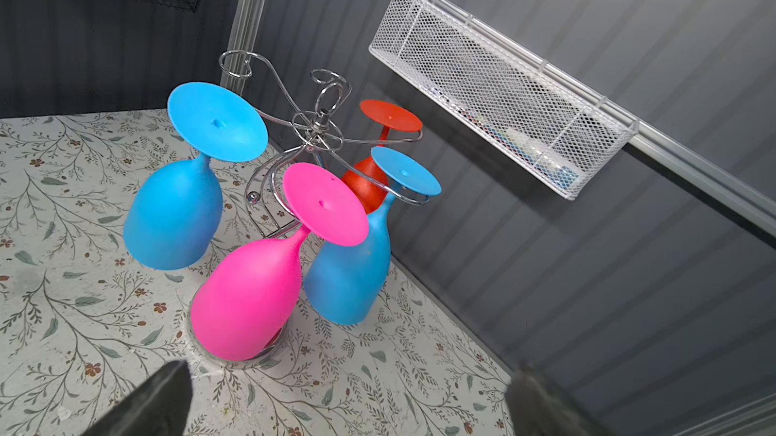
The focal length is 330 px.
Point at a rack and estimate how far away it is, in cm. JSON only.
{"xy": [558, 134], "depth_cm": 45.8}
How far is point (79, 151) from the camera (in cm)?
59.1
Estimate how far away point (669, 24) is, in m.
0.44
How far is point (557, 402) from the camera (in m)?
0.07
